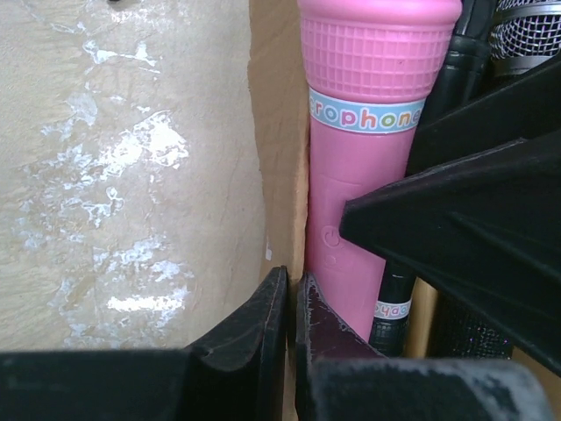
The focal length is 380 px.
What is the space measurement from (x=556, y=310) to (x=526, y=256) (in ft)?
0.058

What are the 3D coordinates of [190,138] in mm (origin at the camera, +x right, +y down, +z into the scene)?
(-59, -48, 257)

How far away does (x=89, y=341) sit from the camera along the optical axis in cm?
26.1

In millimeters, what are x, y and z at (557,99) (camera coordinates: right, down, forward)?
(92, -37, 117)

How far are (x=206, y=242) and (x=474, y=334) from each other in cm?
17.5

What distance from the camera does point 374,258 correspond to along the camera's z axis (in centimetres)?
14.4

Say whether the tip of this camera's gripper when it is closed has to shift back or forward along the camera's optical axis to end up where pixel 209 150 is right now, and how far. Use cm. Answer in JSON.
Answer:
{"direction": "forward", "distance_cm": 11.2}

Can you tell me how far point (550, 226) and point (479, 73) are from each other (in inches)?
3.98

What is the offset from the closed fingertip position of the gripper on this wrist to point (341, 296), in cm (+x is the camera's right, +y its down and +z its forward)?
(1.8, 0.9, 0.1)

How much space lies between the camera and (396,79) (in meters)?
0.099

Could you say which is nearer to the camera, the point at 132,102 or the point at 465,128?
the point at 465,128

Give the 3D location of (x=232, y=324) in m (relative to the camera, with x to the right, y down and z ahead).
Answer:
(-0.011, 0.027, 0.090)

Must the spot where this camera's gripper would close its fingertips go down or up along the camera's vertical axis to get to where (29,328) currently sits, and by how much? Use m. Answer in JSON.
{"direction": "down", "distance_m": 0.050}

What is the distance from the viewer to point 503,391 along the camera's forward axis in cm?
2.9

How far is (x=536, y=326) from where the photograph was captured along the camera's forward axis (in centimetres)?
9.4

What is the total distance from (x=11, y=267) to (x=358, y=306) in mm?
221

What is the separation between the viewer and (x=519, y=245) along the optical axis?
0.092 meters

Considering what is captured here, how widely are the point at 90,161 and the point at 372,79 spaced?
0.682ft

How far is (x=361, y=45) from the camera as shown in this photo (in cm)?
9.5

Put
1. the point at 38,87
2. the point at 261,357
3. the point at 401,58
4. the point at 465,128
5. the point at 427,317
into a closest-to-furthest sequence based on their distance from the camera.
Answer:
the point at 261,357 → the point at 401,58 → the point at 465,128 → the point at 427,317 → the point at 38,87

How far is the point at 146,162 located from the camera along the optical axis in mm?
255

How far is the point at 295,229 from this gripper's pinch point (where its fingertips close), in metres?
0.023

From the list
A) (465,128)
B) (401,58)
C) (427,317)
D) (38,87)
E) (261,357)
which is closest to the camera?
(261,357)

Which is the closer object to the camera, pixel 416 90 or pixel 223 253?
pixel 416 90

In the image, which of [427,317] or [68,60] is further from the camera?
[68,60]

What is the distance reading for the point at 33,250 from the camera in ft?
0.820

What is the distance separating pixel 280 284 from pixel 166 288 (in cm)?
16.9
